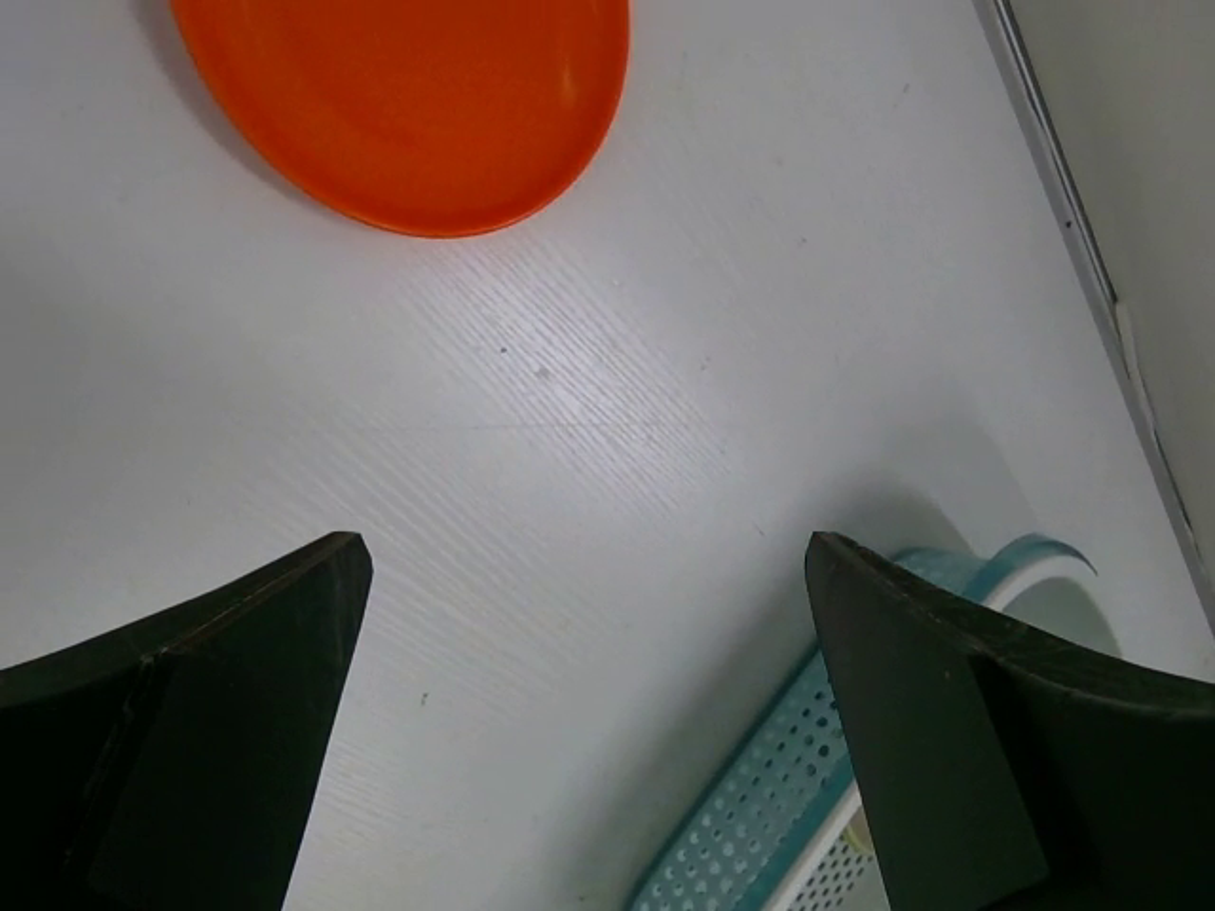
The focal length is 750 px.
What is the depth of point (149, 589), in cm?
25.5
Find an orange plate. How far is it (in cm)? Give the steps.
Pixel: (411, 103)
Edge pixels: (228, 118), (614, 118)
Size in pixels = 614 - 228 = 386 px
True size ≈ 13.3 cm
Depth = focal length × true size / size in pixels = 750 × 13.3 / 386 = 25.8 cm
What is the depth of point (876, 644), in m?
0.114
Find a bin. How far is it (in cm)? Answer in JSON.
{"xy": [756, 798], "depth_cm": 37.4}
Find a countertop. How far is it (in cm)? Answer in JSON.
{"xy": [570, 378], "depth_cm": 31.5}
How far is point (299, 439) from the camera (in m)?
0.268
